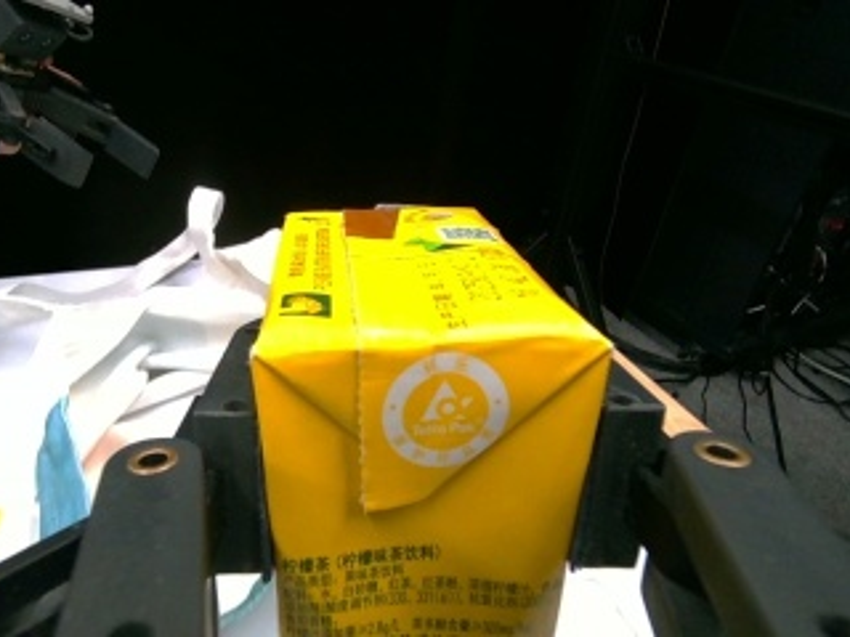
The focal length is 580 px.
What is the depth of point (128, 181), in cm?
120.0
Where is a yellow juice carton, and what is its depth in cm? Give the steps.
Position in the image: (431, 364)
Opposite edges: (261, 422), (596, 422)
Apparent size = 596 - 261 = 335 px
True size ≈ 4.1 cm
Distance = focal length × true size / apparent size = 580 × 4.1 / 335 = 7.1 cm
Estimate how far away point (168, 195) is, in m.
1.24
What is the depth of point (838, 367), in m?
1.61
